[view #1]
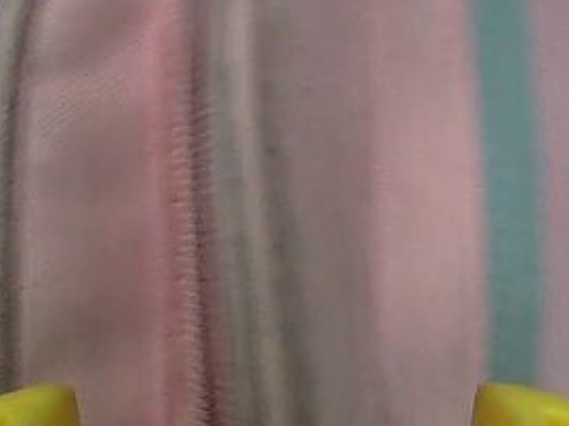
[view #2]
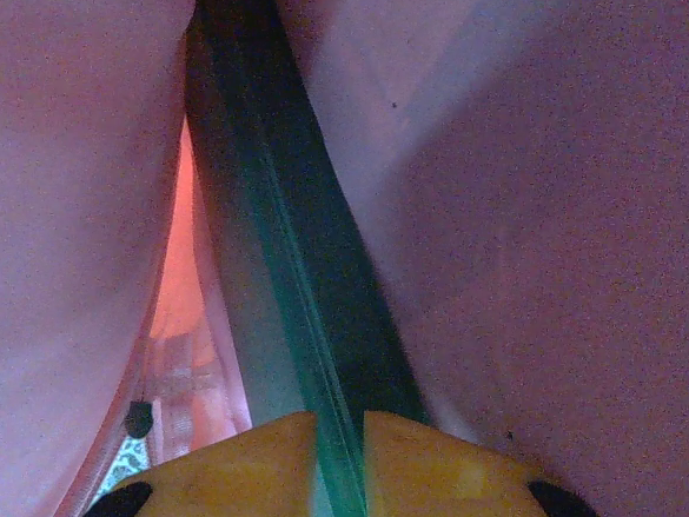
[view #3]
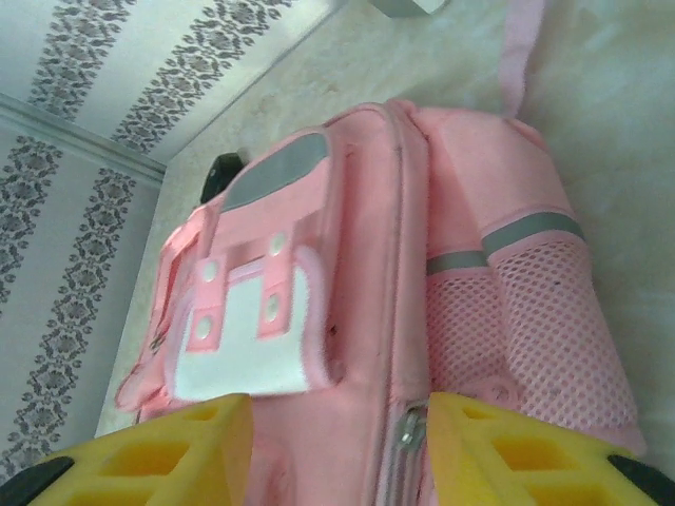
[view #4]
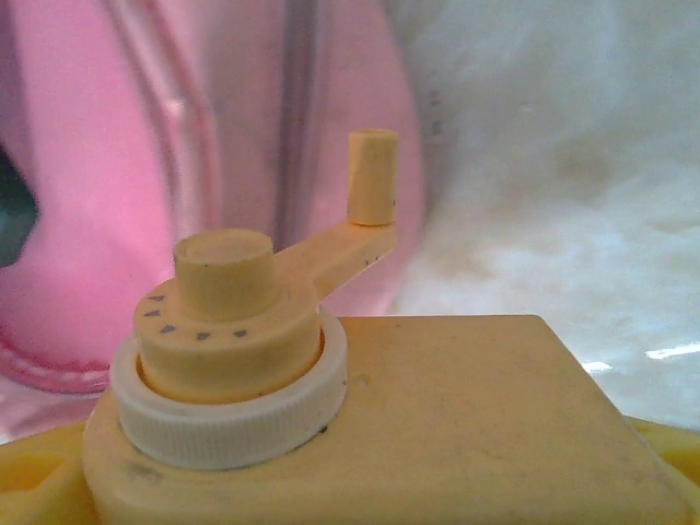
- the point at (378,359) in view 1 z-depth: 14.5 centimeters
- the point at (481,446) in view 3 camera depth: 6.7 centimeters
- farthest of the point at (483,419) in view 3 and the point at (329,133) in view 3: The point at (329,133) in view 3
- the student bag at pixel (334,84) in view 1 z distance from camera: 14.5 centimeters
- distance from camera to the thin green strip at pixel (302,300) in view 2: 9.8 centimeters
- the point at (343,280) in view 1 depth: 14.2 centimeters
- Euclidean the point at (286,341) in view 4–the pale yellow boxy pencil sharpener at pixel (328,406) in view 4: 1.2 centimeters
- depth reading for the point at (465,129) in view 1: 15.1 centimeters
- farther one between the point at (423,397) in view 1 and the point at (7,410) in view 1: The point at (423,397) in view 1
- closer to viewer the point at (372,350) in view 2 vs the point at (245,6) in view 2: The point at (372,350) in view 2
